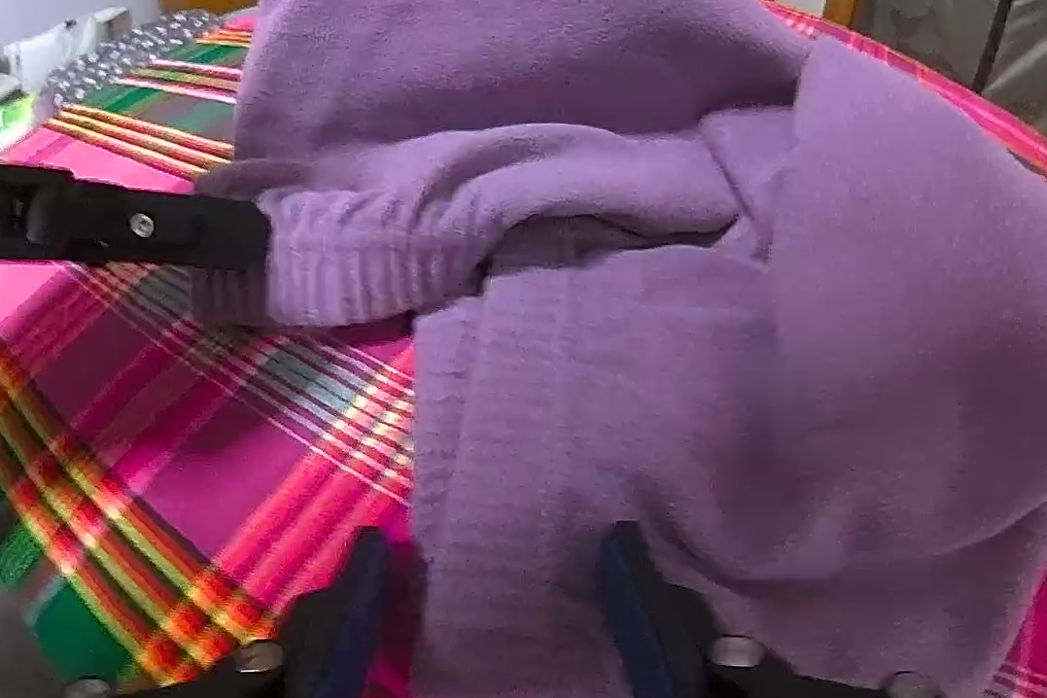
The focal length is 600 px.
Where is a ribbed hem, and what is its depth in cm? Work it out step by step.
Location: (351, 279)
Edge pixels: (334, 193), (334, 326)
Size in the image = 326 - 193 = 133 px
Real size: about 3.7 cm
Distance from the camera = focal length * real size / size in the image = 600 * 3.7 / 133 = 16.7 cm
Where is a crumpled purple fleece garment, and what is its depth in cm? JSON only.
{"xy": [700, 298], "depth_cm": 17.6}
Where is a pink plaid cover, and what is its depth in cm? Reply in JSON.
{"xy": [166, 417], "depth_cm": 15.4}
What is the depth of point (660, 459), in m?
0.137
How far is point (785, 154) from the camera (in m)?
0.180
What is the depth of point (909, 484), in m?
0.110
